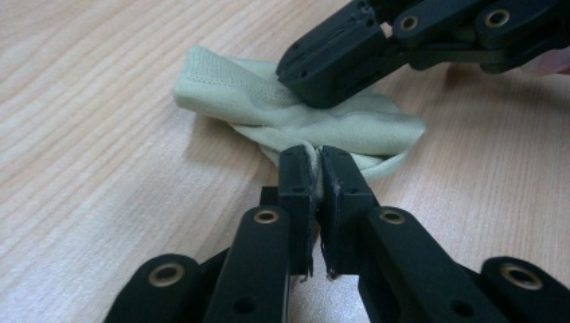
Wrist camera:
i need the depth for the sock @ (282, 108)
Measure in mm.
104 mm.
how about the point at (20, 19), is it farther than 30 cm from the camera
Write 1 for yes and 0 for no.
0
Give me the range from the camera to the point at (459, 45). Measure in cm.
8.6 cm.
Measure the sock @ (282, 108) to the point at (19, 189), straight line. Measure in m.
0.095 m.
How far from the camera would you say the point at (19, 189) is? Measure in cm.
9.9 cm.
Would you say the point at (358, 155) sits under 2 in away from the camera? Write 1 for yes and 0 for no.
0
